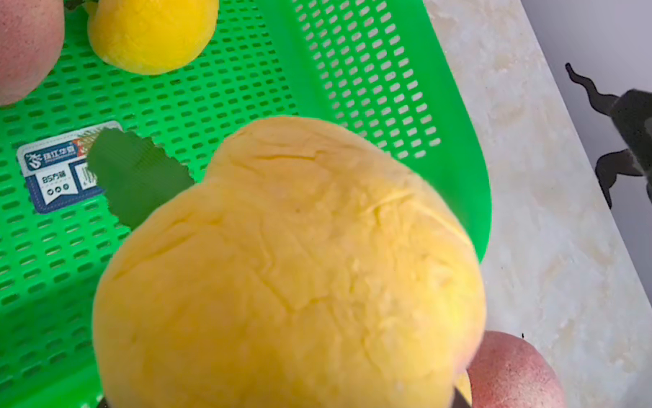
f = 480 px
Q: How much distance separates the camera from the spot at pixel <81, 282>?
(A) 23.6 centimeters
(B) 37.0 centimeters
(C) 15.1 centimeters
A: (A)
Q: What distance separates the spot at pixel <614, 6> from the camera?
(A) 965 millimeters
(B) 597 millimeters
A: (B)
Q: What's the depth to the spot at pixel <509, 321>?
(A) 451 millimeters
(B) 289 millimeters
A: (A)
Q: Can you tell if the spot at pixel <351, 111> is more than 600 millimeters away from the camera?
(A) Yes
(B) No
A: (B)
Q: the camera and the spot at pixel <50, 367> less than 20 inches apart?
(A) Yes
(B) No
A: (A)
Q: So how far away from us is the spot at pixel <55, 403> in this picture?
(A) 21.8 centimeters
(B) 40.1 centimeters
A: (A)
